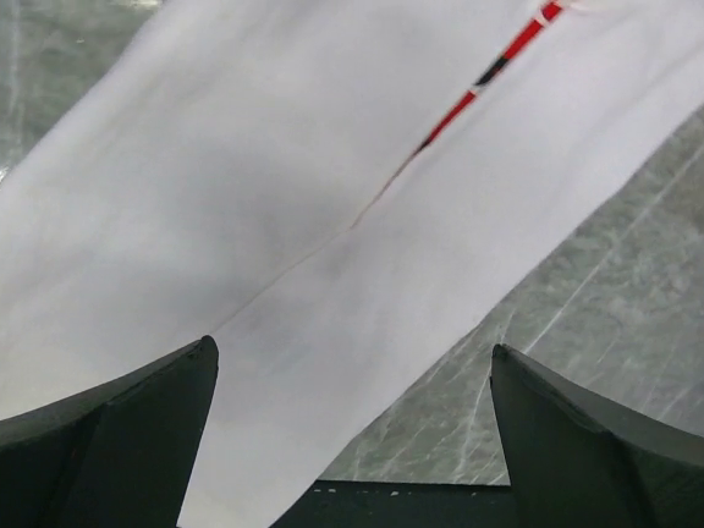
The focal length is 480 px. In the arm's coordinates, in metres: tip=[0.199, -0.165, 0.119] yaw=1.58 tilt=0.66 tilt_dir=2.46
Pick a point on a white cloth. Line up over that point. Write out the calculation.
White cloth: pixel (186, 207)
Spot straight below the gripper: (264, 254)
Error right in the picture ≈ -0.034 m
Error up in the picture ≈ 0.026 m
Picture right, in the arm's axes = (cos(yaw), sin(yaw)) = (cos(1.58), sin(1.58)) = (-0.009, 1.000)
Picture up, in the arm's axes = (-sin(yaw), cos(yaw)) = (-1.000, -0.009)
Move = error right × picture right + error up × picture up = -0.034 × (-0.009, 1.000) + 0.026 × (-1.000, -0.009) = (-0.026, -0.034) m
New position = tip + move = (0.199, -0.165) + (-0.026, -0.034) = (0.173, -0.199) m
Distance to move = √((-0.026)² + (-0.034)²) = 0.043 m
Lined up already (within 0.02 m)? 0.043 ≥ 0.02, so no
